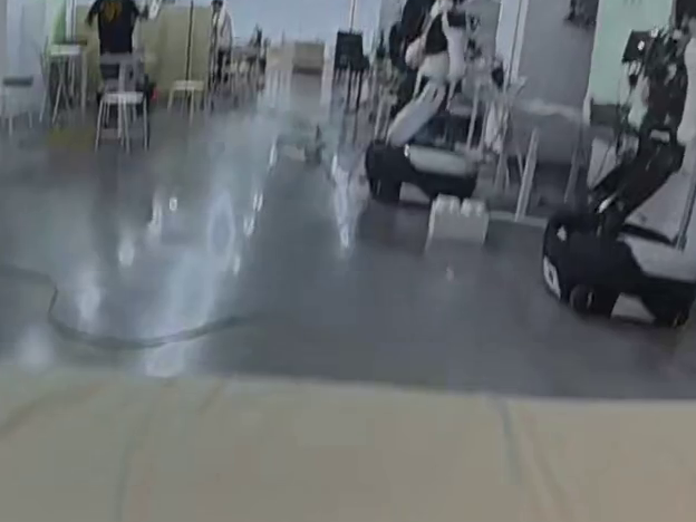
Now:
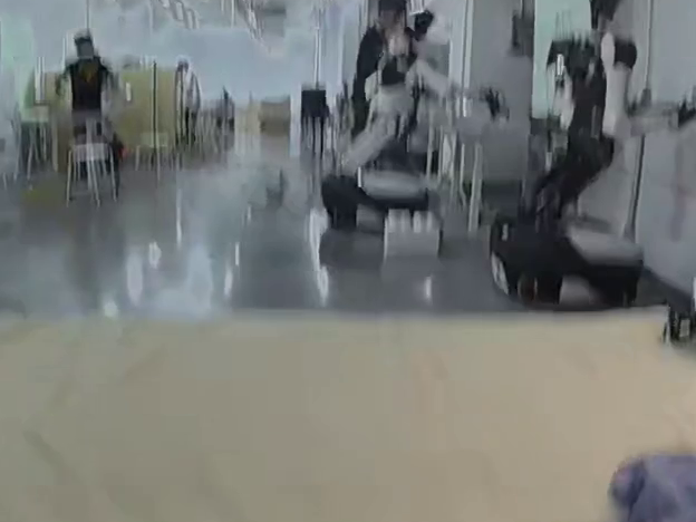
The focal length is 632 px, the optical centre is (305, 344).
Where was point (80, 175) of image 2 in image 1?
[110, 119]
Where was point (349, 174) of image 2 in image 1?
[395, 145]
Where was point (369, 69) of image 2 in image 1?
[415, 29]
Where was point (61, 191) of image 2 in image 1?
[89, 133]
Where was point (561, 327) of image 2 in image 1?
[658, 411]
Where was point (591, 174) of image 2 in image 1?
[658, 182]
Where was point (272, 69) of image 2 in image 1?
[308, 9]
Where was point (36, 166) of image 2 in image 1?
[63, 105]
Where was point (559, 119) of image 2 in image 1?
[626, 115]
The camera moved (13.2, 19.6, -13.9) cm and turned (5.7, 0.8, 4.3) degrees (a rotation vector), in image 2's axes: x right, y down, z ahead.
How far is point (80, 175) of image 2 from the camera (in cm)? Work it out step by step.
Same point in image 1: (110, 119)
Lens distortion: too large to triangulate
Depth ~ 531.0 cm
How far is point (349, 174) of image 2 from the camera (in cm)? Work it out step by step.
Same point in image 1: (395, 145)
Lens distortion: too large to triangulate
Depth ~ 401.3 cm
